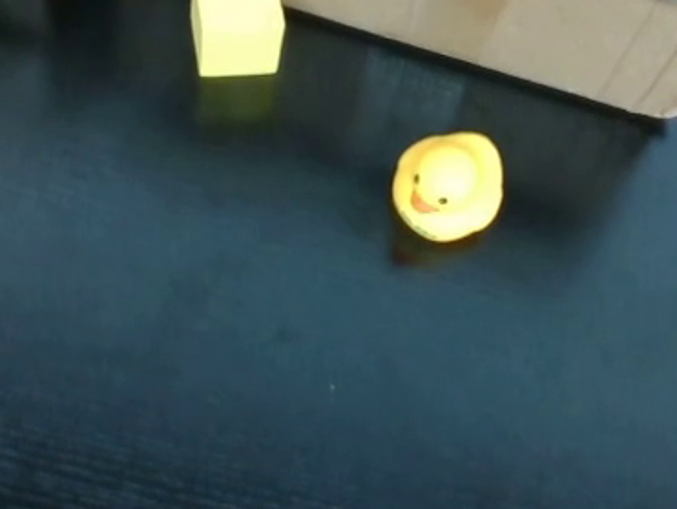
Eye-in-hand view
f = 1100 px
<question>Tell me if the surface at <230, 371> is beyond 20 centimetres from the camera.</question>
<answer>yes</answer>
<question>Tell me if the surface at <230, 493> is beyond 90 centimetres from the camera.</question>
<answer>no</answer>
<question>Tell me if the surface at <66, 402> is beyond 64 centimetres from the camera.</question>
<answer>no</answer>
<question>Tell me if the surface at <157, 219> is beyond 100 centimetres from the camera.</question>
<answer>no</answer>
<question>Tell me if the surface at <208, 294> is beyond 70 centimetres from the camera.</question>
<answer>no</answer>
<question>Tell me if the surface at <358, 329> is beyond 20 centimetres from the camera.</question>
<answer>yes</answer>
